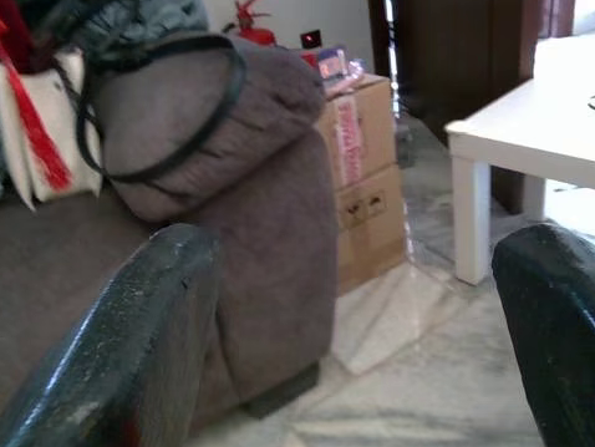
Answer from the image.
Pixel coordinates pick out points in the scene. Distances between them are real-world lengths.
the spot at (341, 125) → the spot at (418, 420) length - 53.7 centimeters
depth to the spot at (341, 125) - 94.2 centimeters
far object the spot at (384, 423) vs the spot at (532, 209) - The spot at (532, 209)
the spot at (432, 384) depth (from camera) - 87.7 centimeters
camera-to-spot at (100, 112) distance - 71.8 centimeters
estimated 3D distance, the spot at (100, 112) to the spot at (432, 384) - 69.5 centimeters
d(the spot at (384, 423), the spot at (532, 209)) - 66.4 centimeters
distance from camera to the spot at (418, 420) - 82.6 centimeters
